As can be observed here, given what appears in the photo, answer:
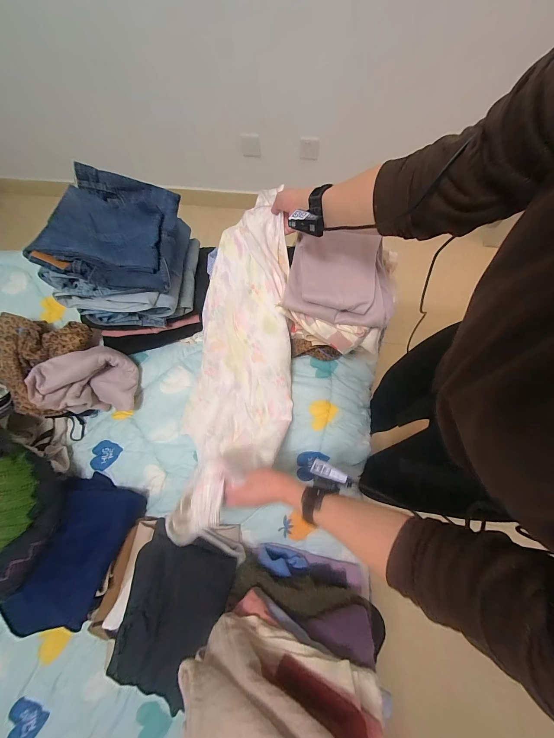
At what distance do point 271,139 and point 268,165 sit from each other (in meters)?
0.131

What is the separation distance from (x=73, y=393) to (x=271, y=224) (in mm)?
650

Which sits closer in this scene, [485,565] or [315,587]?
[485,565]

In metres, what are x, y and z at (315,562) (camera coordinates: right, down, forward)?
(0.094, 0.467, 0.629)

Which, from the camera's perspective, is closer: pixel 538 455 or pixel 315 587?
pixel 538 455

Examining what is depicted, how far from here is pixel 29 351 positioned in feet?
2.195

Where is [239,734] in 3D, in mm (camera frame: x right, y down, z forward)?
(-44, 435, 310)

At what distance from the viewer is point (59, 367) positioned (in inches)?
26.06

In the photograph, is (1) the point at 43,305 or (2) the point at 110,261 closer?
(2) the point at 110,261

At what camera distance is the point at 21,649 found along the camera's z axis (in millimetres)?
600

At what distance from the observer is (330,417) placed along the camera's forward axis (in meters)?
0.729

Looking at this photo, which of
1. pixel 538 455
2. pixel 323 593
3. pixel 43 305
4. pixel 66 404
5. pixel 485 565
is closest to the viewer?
pixel 538 455

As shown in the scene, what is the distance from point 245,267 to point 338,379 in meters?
0.392

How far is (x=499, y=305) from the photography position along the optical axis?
0.737ft

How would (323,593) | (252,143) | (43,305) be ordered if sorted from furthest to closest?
(252,143) → (43,305) → (323,593)

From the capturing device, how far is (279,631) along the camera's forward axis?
1.472 feet

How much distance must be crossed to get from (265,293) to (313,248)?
0.525 ft

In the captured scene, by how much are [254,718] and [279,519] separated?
0.381 m

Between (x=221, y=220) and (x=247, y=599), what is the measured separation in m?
1.774

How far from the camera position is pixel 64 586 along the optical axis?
557 mm

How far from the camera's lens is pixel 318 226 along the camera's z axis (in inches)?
17.41

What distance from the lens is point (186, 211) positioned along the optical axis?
60.10 inches

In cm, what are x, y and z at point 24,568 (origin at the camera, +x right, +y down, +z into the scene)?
(-52.7, 41.6, 54.3)
